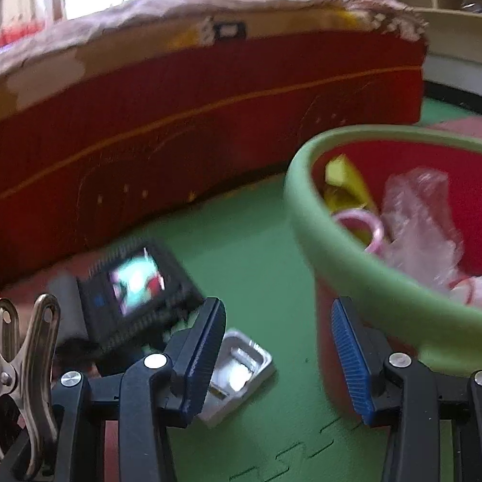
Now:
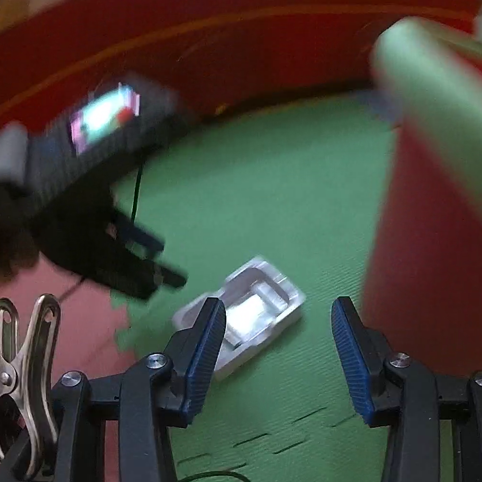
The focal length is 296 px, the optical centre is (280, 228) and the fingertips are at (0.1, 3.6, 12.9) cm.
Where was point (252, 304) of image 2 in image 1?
[232, 366]
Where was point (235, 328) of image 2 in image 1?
[220, 383]
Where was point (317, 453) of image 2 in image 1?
[299, 480]
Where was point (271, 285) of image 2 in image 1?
[245, 350]
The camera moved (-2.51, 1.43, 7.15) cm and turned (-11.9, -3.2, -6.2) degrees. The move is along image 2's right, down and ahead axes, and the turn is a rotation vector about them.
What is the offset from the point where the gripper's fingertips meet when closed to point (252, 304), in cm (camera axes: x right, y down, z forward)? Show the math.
In image 1: (232, 366)
Lens distortion: too large to triangulate
Depth ~ 30.0 cm
Right of the camera = (x - centre x) * depth / focal length = (252 - 280) * 30.0 / 296 = -2.8 cm
Down from the camera = (y - centre y) * depth / focal length = (304 - 228) * 30.0 / 296 = 7.7 cm
From the fingertips = (right, down, depth) - fingertips = (-2.8, 7.7, 30.0) - (0.1, 3.6, 12.9) = (-2.9, 4.1, 17.1) cm
Would closing now pinch that exact spot? no
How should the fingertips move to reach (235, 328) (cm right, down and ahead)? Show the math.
In image 1: (220, 383)
Lens distortion: too large to triangulate
Depth ~ 28.4 cm
Right of the camera ~ -4.5 cm
Down from the camera ~ 10.0 cm
From the fingertips = (right, down, depth) - fingertips = (-4.5, 10.0, 28.4) - (0.1, 3.6, 12.9) = (-4.6, 6.4, 15.5) cm
Would closing now pinch that exact spot? no
